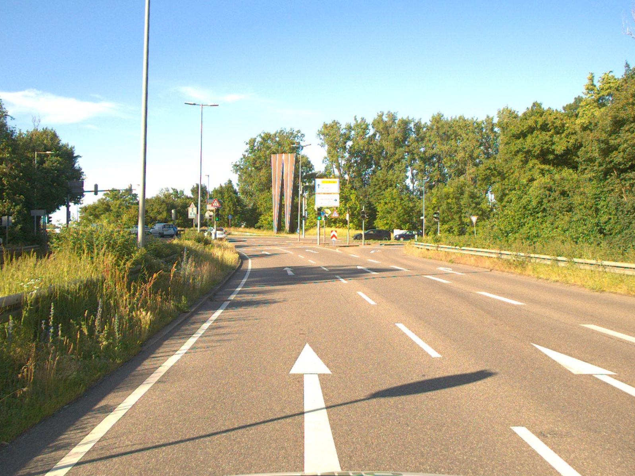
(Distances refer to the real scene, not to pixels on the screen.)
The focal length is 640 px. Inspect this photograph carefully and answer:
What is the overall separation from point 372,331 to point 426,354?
2.03 metres

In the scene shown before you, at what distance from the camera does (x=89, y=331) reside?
754 cm

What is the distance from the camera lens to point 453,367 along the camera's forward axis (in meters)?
7.25

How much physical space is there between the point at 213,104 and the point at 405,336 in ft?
127

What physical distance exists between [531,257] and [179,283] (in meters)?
14.2

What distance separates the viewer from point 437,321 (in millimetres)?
10894

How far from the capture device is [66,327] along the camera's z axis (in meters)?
7.99

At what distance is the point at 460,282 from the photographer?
19.2 metres

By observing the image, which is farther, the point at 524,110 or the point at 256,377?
the point at 524,110

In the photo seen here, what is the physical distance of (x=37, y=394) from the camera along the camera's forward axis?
18.7 ft

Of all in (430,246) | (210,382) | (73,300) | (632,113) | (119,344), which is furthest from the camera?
(430,246)

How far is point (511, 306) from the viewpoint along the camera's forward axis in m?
13.3

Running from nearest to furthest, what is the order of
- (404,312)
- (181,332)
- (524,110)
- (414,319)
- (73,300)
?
(73,300)
(181,332)
(414,319)
(404,312)
(524,110)

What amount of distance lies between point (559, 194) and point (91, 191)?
180 ft

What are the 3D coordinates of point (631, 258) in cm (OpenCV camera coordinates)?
(862, 54, 1760)

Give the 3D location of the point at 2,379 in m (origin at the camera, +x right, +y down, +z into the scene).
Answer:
(-2.77, 1.18, 5.65)

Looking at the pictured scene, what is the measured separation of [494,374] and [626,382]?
51.3 inches

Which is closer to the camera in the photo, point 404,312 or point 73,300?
point 73,300

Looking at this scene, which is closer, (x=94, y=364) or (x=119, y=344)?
(x=94, y=364)

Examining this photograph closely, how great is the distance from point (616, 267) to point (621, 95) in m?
7.79

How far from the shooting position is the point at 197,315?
11.8 meters

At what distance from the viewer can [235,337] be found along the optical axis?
9.43m

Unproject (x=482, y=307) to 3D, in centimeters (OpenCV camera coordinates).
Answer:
(335, 135, 1305)
